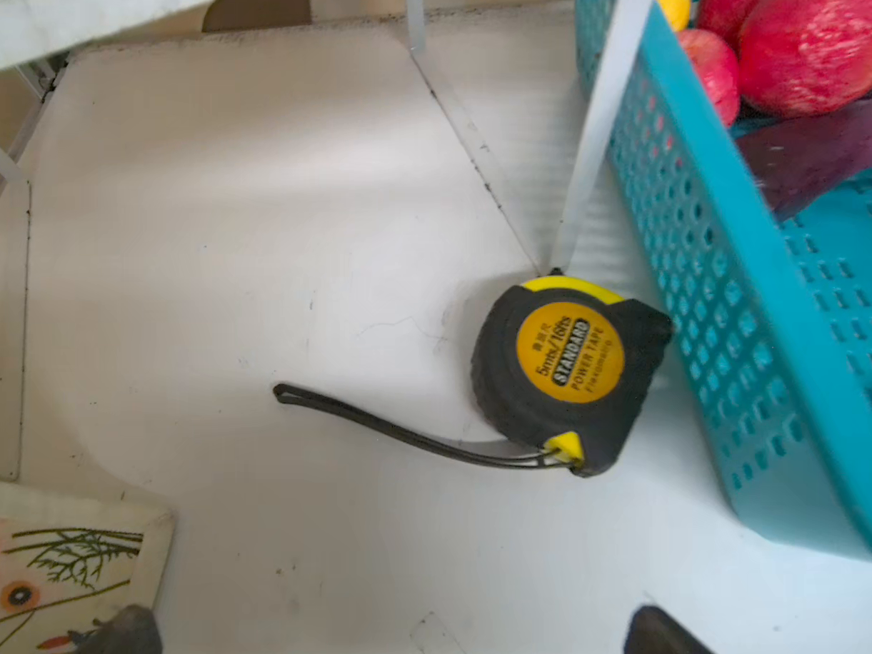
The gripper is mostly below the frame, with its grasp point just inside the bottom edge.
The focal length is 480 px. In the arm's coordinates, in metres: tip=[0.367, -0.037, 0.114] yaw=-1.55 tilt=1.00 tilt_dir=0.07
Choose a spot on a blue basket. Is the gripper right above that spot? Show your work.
Blue basket: at (749, 379)
Spot straight below the gripper: (410, 650)
Error right in the picture ≈ 0.112 m
Error up in the picture ≈ 0.067 m
Picture right, in the arm's axes = (cos(yaw), sin(yaw)) = (cos(-1.55), sin(-1.55)) = (0.021, -1.000)
Picture up, in the arm's axes = (-sin(yaw), cos(yaw)) = (1.000, 0.021)
Move = error right × picture right + error up × picture up = 0.112 × (0.021, -1.000) + 0.067 × (1.000, 0.021) = (0.069, -0.111) m
Goal = tip + move = (0.367, -0.037) + (0.069, -0.111) = (0.436, -0.148) m
Distance to move = √(0.069² + (-0.111)²) = 0.131 m
Lined up (within 0.02 m)? 0.131 ≥ 0.02, so no
